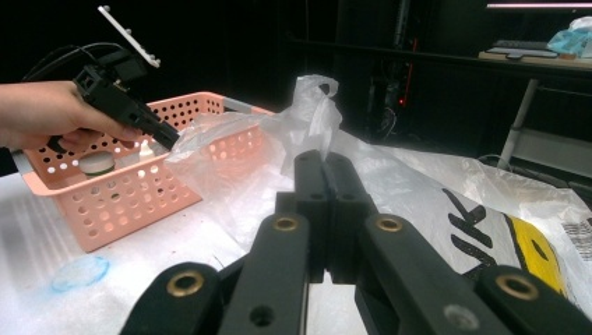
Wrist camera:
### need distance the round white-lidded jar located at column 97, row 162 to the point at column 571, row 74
Roughly 108 centimetres

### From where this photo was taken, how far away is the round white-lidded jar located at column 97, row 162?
Roughly 40 centimetres

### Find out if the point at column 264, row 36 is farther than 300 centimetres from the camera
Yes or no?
No

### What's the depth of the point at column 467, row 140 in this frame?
Roughly 164 centimetres

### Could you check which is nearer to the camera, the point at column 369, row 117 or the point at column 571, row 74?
The point at column 571, row 74

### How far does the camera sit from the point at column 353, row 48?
Roughly 116 centimetres

